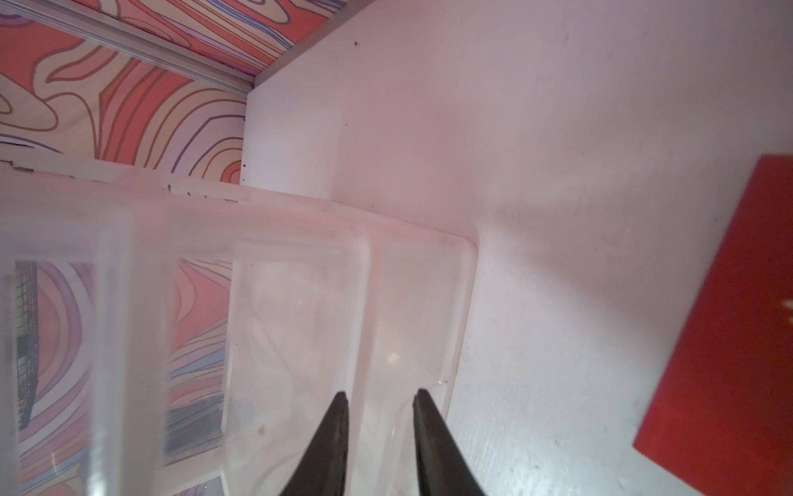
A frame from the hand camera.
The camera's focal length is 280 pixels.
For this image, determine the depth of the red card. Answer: approximately 8.6 centimeters
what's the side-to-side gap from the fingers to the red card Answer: 10.1 centimeters to the right
